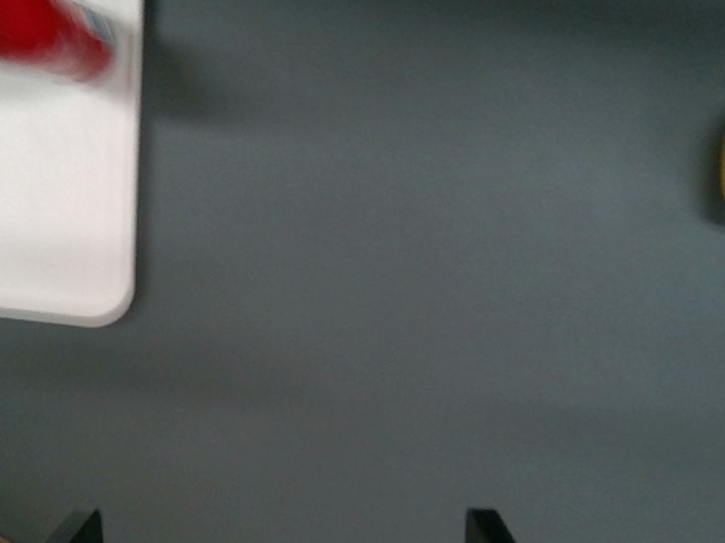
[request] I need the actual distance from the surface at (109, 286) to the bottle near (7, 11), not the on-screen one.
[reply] ~206 millimetres
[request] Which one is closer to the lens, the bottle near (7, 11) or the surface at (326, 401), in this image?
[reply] the bottle near (7, 11)
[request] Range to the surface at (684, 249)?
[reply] ~478 millimetres
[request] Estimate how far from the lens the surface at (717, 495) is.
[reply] ~524 millimetres
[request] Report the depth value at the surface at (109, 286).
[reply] ~447 millimetres
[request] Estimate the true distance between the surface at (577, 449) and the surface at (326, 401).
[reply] ~209 millimetres
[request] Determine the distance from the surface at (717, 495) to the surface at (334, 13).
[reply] ~491 millimetres
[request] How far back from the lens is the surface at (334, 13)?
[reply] ~427 millimetres
